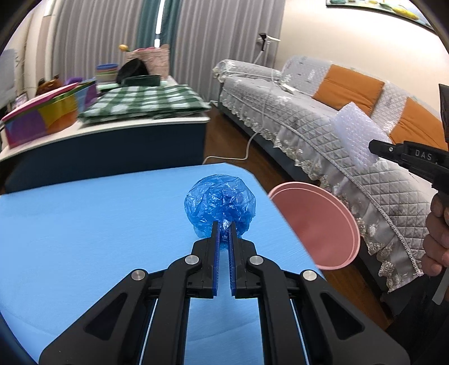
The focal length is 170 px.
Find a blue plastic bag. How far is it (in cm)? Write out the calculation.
Location: (222, 198)
Endpoints: (184, 206), (255, 208)
Size in pixels = sqrt((255 - 184)^2 + (208 - 206)^2) = 71 px
Actual size: about 5.8 cm
Distance = focal length * actual size / size in pixels = 170 * 5.8 / 71 = 13.9 cm
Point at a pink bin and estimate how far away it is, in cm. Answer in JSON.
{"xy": [325, 226], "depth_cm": 42.2}
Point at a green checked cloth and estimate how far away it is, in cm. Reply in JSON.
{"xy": [176, 100], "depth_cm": 32.0}
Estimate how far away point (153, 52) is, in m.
0.57
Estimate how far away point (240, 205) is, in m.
0.13
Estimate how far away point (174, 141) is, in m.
0.31
